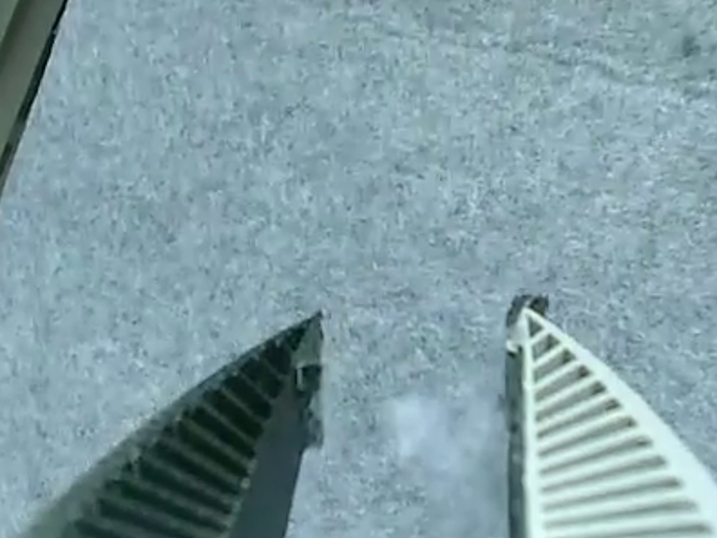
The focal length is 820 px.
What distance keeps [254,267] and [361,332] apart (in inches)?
1.97

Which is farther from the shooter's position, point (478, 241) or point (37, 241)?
point (37, 241)

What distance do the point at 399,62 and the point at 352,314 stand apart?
0.088 metres

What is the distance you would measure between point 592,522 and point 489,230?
6.88 inches

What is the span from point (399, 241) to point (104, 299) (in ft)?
0.434

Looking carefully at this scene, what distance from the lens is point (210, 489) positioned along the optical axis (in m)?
0.100

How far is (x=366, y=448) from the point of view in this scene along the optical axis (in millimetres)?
272

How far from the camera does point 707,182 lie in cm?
23.1

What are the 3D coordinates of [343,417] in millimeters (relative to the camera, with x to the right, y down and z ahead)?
(-5, 50, 277)

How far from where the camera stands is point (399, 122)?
0.276 m

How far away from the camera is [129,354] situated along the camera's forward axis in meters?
0.323

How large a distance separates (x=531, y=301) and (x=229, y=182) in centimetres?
12.5

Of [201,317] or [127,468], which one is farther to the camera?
[201,317]

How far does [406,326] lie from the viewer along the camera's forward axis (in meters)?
0.269

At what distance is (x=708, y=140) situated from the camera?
23.1cm

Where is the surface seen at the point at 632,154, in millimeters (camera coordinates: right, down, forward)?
(81, -34, 240)

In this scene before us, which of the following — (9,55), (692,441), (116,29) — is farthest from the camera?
(9,55)

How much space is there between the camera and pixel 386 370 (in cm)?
27.1

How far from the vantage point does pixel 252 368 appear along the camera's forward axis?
0.125 m

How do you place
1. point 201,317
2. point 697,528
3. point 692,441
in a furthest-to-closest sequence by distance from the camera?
point 201,317 > point 692,441 > point 697,528

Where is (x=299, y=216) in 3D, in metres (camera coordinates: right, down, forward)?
(-0.021, -0.019, 0.292)

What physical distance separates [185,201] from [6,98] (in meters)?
0.129

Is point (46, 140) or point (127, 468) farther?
point (46, 140)
